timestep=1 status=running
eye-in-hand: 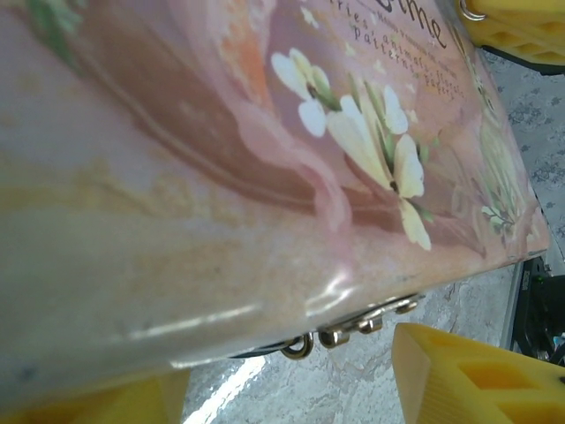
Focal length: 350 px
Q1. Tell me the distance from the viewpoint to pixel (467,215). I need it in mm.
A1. 76

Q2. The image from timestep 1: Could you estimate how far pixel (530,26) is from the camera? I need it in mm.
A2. 113

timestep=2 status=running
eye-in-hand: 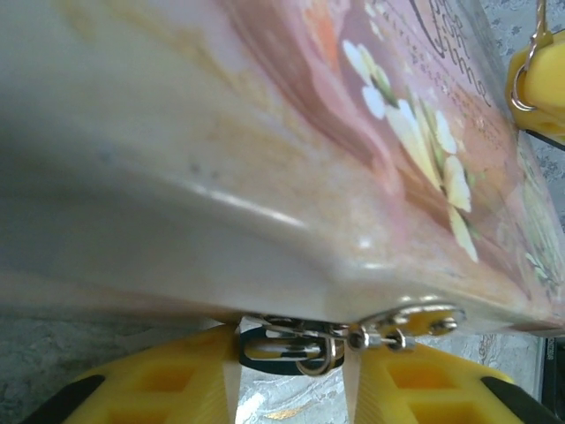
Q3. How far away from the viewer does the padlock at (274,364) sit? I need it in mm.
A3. 89

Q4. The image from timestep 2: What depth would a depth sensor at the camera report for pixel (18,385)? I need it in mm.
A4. 76

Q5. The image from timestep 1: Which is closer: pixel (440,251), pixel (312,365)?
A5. pixel (440,251)

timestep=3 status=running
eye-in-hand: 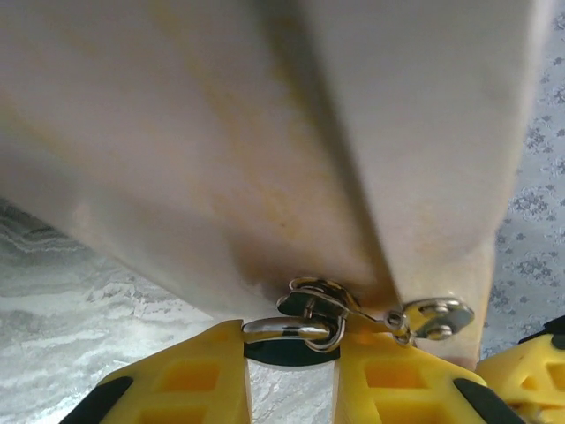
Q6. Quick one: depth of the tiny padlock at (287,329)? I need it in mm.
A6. 78

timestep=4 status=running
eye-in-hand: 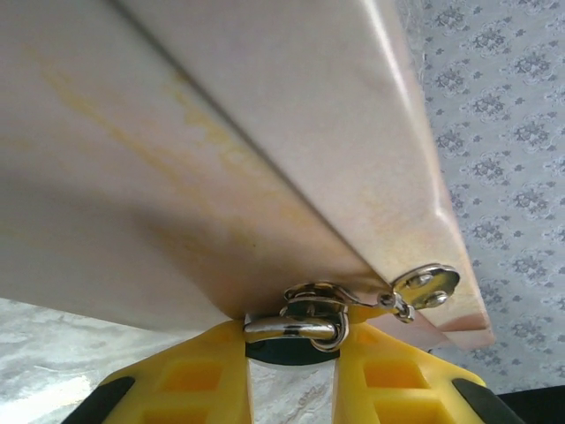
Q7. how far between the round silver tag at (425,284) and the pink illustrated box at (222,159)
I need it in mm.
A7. 52

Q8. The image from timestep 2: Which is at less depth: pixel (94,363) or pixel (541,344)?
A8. pixel (94,363)

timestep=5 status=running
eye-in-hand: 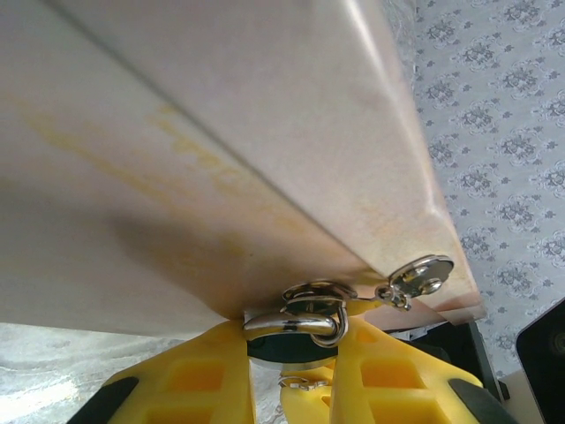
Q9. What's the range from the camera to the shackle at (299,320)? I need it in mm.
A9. 83

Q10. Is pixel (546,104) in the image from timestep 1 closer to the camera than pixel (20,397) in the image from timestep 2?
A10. no

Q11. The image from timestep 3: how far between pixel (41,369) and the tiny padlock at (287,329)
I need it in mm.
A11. 96

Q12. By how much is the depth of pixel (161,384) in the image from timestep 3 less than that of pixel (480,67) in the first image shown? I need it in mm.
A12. 63

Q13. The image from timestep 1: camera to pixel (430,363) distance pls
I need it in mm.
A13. 70

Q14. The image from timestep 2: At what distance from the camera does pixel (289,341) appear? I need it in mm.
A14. 82

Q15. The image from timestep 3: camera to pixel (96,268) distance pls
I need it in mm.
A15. 131

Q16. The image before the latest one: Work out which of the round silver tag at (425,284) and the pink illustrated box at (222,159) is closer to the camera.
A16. pink illustrated box

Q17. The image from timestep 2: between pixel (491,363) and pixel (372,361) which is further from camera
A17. pixel (491,363)

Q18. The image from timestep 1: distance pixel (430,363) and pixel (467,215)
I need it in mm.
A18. 33

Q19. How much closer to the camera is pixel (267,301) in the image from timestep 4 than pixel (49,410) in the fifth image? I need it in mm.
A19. 51

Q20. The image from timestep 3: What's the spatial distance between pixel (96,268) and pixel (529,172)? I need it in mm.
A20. 688

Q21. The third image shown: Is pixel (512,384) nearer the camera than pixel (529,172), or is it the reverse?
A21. pixel (512,384)

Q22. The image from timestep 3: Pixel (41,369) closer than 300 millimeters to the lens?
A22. yes

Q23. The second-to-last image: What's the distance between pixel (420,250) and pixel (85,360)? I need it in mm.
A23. 147

